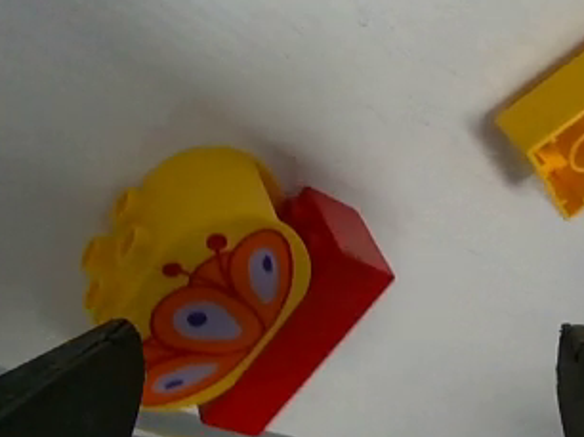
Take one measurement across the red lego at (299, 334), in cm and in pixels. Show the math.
True span ≈ 6.7 cm
Opposite edges: (261, 431), (351, 208)
Apparent span = √((351 - 261)² + (431 - 208)²) = 240 px
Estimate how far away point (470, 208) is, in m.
0.23
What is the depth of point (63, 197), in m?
0.18
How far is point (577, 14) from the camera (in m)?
0.20
